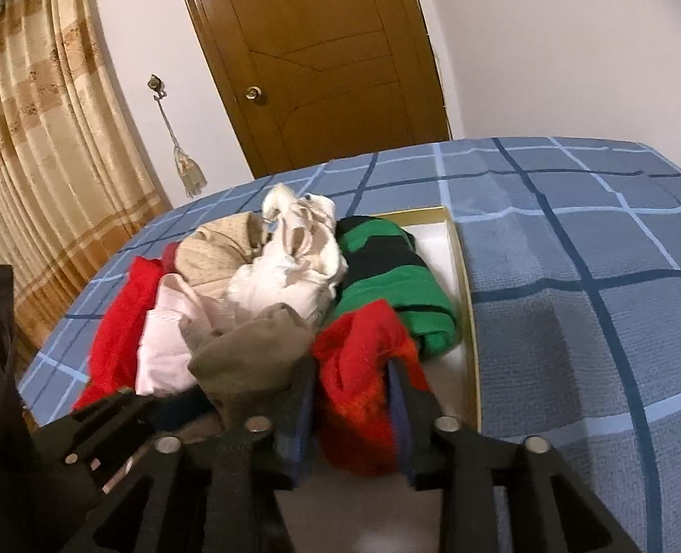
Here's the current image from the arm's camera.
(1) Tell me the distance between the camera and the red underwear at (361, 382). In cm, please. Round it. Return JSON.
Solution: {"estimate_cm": 10}
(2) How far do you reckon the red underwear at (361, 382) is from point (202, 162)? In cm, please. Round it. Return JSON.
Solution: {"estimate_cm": 130}
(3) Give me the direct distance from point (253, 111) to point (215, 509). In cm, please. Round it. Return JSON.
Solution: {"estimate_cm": 127}
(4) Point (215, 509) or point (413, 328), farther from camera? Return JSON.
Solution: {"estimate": "point (413, 328)"}
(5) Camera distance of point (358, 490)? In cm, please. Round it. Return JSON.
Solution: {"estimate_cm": 11}
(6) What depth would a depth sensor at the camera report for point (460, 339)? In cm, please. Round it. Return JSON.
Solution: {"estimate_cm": 15}
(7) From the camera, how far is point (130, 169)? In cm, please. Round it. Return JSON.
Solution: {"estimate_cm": 99}
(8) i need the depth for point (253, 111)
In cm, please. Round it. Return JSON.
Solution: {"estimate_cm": 105}
